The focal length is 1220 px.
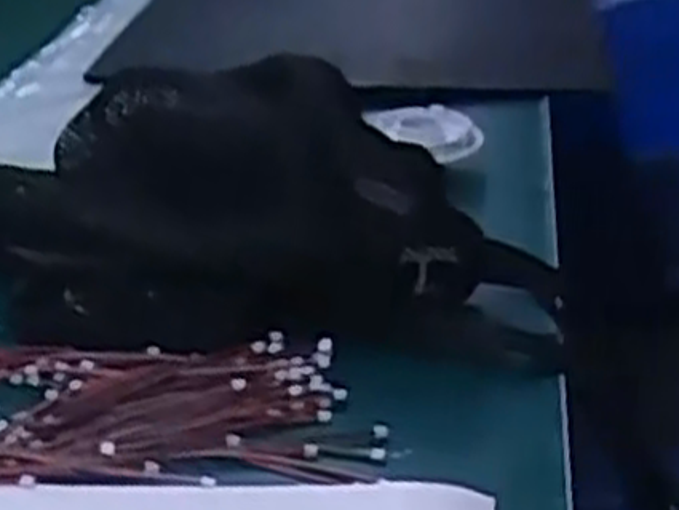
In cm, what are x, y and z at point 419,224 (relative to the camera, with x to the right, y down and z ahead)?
(3.5, -1.3, 52.9)

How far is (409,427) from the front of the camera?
479 millimetres

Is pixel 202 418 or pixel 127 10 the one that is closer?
pixel 202 418

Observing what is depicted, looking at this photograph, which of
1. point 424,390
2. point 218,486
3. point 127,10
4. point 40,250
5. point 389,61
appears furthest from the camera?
point 127,10

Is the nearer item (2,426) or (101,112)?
(2,426)

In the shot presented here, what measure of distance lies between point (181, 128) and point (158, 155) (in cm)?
2.5

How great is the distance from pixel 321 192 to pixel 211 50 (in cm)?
57.2

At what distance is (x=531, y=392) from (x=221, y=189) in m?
0.175

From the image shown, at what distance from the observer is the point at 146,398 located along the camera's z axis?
0.489m

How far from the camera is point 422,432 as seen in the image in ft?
1.588

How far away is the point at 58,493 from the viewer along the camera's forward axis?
0.450 metres

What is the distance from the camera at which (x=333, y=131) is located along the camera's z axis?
0.519 m

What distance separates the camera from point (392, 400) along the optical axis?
1.637 ft

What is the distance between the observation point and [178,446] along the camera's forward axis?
46.0 centimetres

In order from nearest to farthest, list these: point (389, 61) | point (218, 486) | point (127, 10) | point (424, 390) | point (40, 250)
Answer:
point (218, 486), point (424, 390), point (40, 250), point (389, 61), point (127, 10)

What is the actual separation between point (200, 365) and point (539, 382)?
14.2 cm

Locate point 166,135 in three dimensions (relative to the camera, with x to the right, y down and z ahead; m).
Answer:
(-0.084, -0.058, 0.586)

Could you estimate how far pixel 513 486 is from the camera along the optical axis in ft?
1.581

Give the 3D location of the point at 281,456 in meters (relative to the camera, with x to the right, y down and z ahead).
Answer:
(-0.022, 0.076, 0.458)

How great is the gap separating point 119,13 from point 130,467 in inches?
24.16

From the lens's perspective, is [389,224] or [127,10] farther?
[127,10]

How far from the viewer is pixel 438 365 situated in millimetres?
529

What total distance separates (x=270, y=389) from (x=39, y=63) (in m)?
0.474
